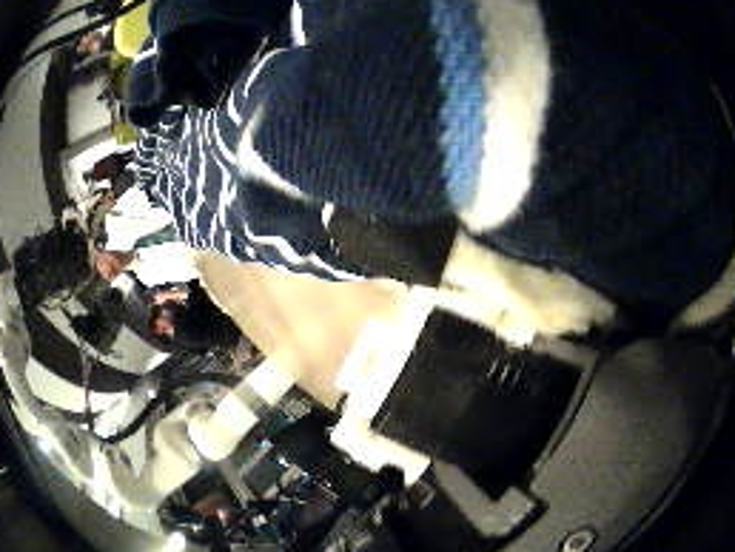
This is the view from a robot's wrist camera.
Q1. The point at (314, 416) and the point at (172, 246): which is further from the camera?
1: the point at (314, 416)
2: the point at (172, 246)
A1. 2: the point at (172, 246)

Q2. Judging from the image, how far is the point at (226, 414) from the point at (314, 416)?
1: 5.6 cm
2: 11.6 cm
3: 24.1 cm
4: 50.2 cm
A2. 3: 24.1 cm

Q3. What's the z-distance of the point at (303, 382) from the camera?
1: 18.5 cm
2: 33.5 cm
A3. 2: 33.5 cm

